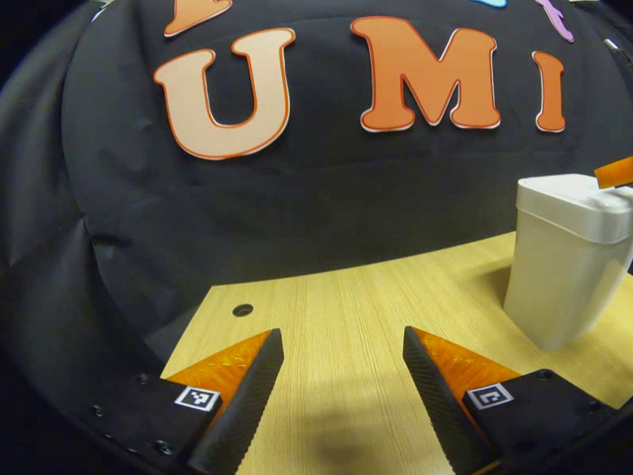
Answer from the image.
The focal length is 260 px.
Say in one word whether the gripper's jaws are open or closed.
Open
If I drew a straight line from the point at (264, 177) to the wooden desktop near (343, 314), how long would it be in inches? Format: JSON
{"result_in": 14.4}
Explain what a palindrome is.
A palindrome is a word or phrase that reads the same forwards and backwards.
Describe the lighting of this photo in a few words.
Bright on the table, with dark corners.
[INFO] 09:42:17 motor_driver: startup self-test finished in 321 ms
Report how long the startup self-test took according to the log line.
The startup self-test took 321 ms.
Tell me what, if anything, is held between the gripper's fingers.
The gripper isn't holding anything.
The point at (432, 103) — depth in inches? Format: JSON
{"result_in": 17.1}
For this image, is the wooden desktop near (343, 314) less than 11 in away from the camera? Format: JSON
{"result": false}
